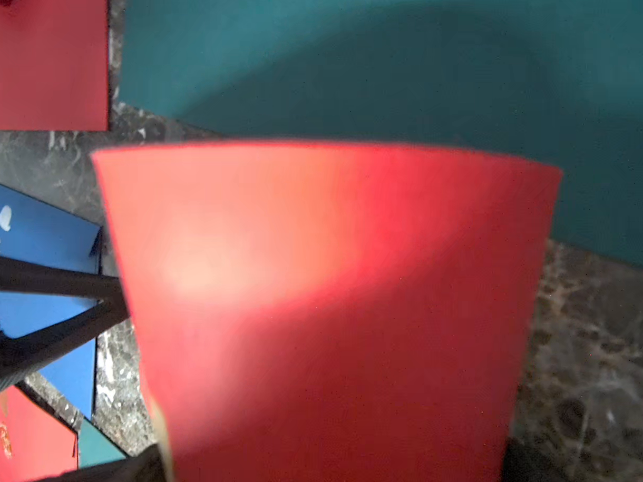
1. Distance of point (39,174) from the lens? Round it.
23 cm.
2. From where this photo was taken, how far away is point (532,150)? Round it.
9 cm.
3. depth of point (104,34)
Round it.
18 cm.
